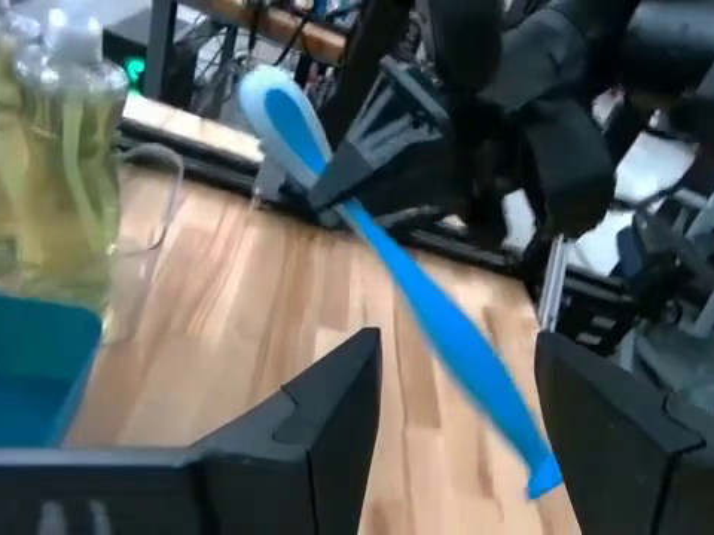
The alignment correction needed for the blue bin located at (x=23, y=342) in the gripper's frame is 293 millimeters to the left and 106 millimeters down.
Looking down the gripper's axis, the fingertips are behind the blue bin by 200 millimeters.
